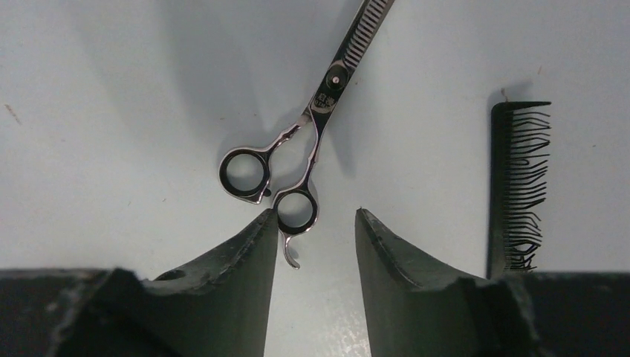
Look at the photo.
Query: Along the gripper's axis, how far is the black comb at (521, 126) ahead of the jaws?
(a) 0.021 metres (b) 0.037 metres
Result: b
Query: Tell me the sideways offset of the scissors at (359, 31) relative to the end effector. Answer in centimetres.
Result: right: 1.9 centimetres
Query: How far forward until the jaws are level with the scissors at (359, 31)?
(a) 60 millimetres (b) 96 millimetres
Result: a
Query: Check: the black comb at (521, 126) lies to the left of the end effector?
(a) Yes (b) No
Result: b
